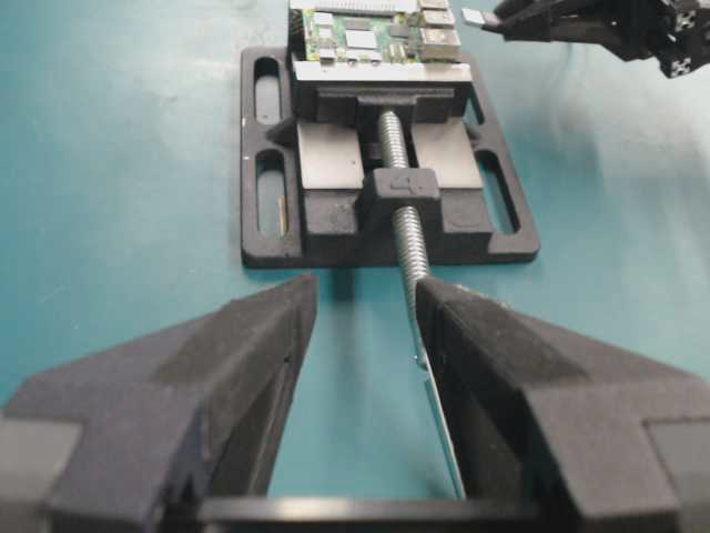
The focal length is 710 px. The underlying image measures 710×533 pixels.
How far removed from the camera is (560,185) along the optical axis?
1.481 ft

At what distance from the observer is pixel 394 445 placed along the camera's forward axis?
0.329m

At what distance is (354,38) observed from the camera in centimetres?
42.9

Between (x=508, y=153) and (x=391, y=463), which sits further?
(x=508, y=153)

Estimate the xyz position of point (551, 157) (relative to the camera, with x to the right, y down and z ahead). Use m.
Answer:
(0.139, -0.070, 0.469)

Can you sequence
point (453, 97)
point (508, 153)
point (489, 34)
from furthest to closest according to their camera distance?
1. point (489, 34)
2. point (508, 153)
3. point (453, 97)

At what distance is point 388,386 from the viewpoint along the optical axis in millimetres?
348

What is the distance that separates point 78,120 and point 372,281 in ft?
0.709

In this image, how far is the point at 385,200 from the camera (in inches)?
13.69

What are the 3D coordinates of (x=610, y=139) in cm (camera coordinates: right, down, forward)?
(18.6, -8.5, 48.8)

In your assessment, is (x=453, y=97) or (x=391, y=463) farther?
(x=453, y=97)

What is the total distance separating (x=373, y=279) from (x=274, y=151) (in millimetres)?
104

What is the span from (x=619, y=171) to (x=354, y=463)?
0.276 metres

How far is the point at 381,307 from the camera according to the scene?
1.239ft

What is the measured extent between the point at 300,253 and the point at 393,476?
12.5cm

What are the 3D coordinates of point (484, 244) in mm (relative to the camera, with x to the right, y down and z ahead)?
(77, -9, 385)

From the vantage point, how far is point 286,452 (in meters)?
0.321

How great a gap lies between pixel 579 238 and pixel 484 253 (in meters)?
0.072

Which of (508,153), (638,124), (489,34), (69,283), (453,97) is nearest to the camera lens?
(69,283)

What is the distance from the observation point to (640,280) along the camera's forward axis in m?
0.408

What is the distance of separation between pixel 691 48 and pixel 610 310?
0.529ft

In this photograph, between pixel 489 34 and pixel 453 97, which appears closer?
pixel 453 97

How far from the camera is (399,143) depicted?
15.36 inches
